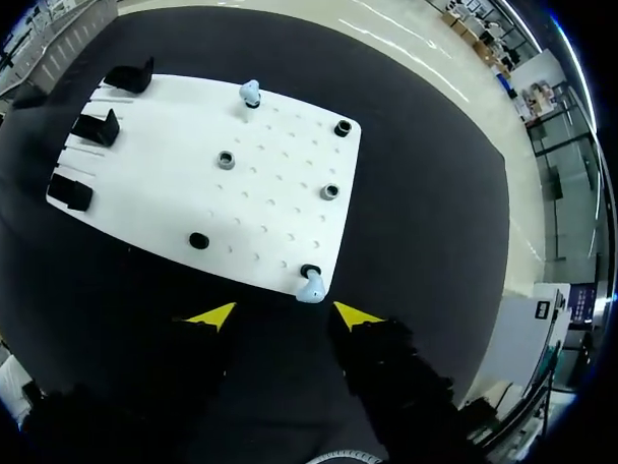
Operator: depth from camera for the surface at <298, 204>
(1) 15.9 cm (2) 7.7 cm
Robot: (1)
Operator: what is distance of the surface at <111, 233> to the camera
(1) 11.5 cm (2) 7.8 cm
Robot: (1)
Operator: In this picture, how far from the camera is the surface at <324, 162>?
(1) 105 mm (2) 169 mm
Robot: (2)
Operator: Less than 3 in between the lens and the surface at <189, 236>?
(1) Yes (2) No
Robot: (2)
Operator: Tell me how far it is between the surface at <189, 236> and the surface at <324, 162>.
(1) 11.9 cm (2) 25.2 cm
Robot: (1)
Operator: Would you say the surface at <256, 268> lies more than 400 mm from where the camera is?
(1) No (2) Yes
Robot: (1)
